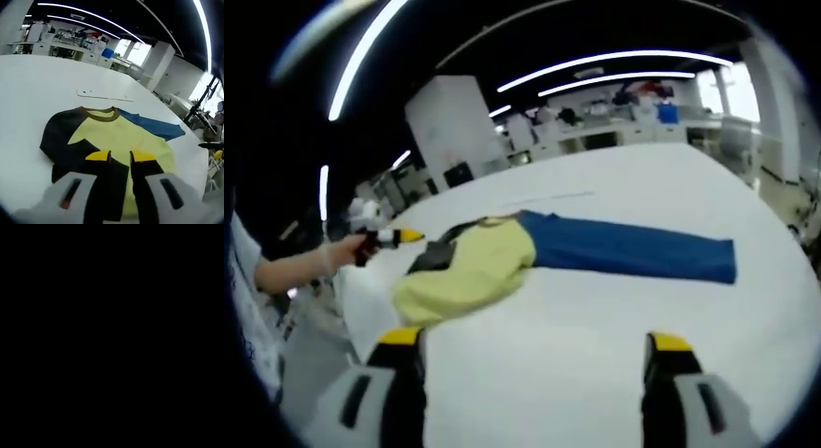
Camera distance of the black sleeve located at (65, 140)?
[a] 12.2 cm
[b] 26.9 cm
[c] 18.1 cm
[d] 8.3 cm
=> [c] 18.1 cm
Which is farther from the spot the photo was taken from, the dark stand located at (195, 110) or the thin pale template strip located at (104, 97)?
[a] the dark stand
[b] the thin pale template strip
=> [a] the dark stand
Which one is farther, camera-wise: the long-sleeved shirt located at (114, 137) or the blue sleeve located at (152, 127)?
[a] the long-sleeved shirt
[b] the blue sleeve
=> [b] the blue sleeve
